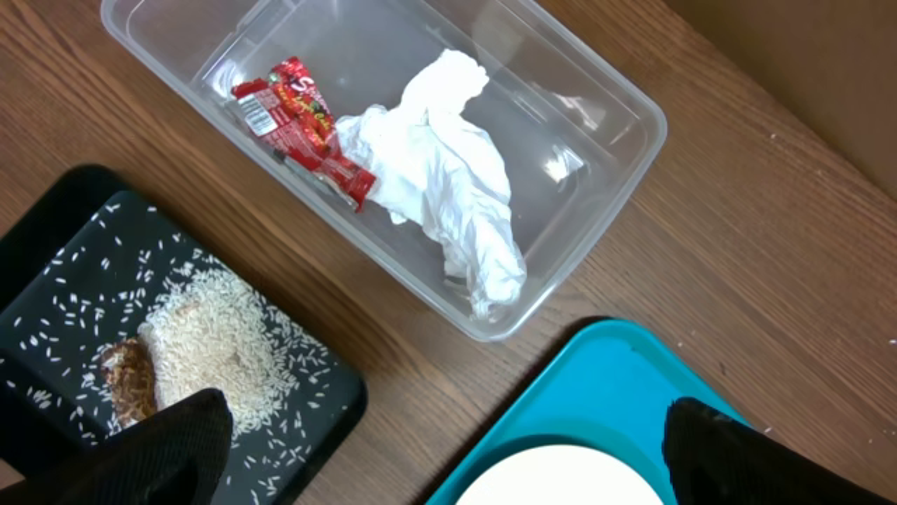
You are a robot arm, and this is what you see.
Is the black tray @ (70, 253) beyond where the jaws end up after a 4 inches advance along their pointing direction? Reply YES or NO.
YES
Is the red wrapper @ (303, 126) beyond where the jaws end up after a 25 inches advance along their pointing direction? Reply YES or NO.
NO
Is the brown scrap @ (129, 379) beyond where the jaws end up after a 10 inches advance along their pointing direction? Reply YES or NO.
NO
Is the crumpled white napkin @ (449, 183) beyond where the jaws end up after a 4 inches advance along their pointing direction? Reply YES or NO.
YES
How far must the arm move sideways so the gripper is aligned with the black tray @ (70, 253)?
29.2 centimeters to the left to line up with the black tray @ (70, 253).
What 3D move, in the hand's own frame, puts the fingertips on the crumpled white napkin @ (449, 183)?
The fingertips will meet the crumpled white napkin @ (449, 183) after a gripper-frame move of 0.1 centimeters to the left, 2.4 centimeters down and 23.8 centimeters forward.
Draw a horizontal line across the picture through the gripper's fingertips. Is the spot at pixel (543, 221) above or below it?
In the picture, the spot at pixel (543, 221) is above the gripper's fingertips.
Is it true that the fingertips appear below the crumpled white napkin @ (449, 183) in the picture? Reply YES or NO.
YES.
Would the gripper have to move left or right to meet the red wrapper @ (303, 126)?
left
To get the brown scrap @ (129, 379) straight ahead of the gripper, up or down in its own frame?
In the gripper's own frame, pointing straight at the brown scrap @ (129, 379) requires the gripper to move down.
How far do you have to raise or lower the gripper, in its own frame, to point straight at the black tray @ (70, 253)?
The up/down move of the end effector in its own frame that lines it up with the black tray @ (70, 253) is 7.9 centimeters down.
